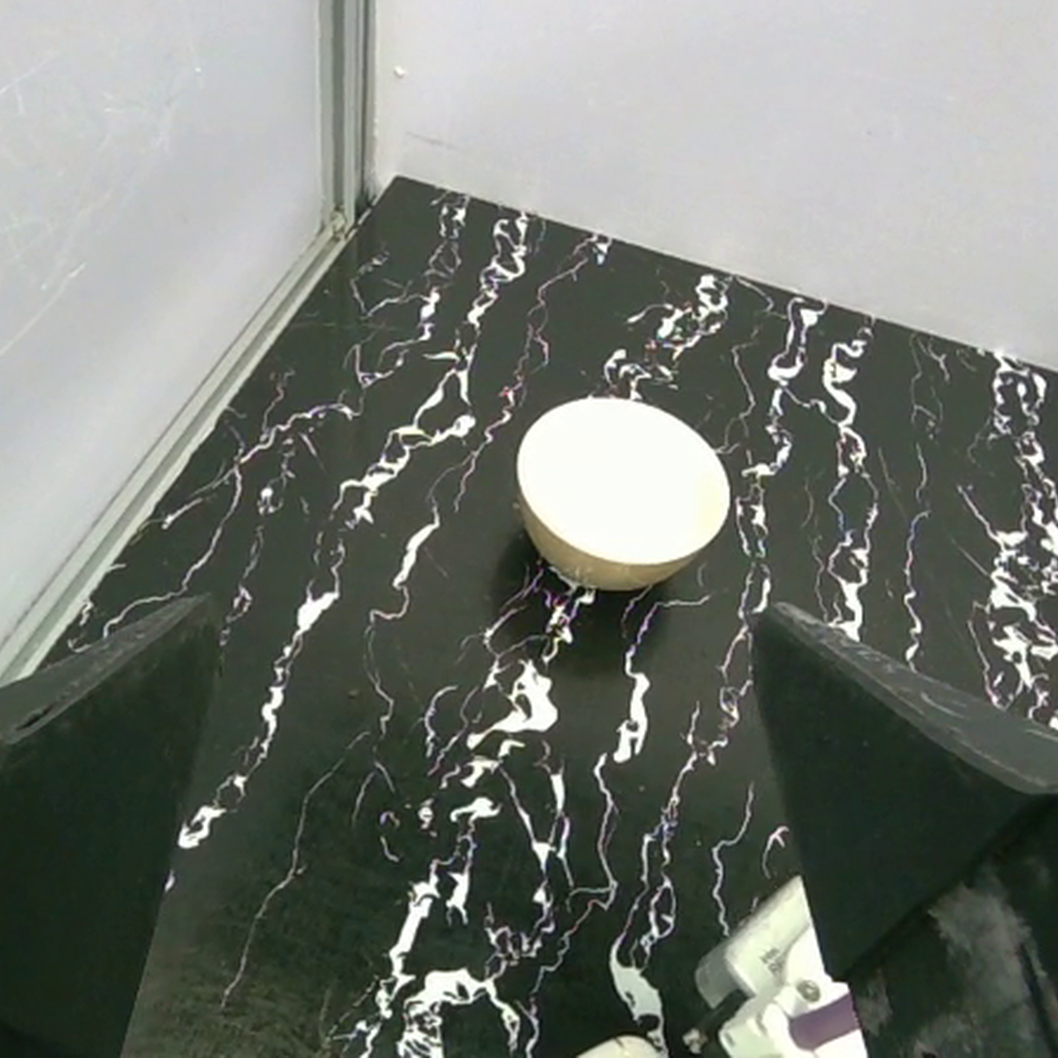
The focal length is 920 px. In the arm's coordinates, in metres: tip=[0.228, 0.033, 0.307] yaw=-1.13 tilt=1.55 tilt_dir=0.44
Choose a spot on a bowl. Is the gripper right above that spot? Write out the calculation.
Bowl: pixel (622, 485)
Going straight down, the gripper lands at: (408, 1001)
Offset right in the image ≈ 0.102 m
Offset up in the image ≈ 0.260 m
Image right, in the arm's axes = (cos(yaw), sin(yaw)) = (cos(-1.13), sin(-1.13)) = (0.427, -0.904)
Image up, in the arm's axes = (-sin(yaw), cos(yaw)) = (0.904, 0.427)
Move = offset right · image right + offset up · image up = 0.102 · (0.427, -0.904) + 0.260 · (0.904, 0.427) = (0.279, 0.019) m
Target = tip + move = (0.228, 0.033) + (0.279, 0.019) = (0.507, 0.052) m
Distance to move = √(0.279² + 0.019²) = 0.280 m
Lined up (within 0.02 m)? 0.280 ≥ 0.02, so no
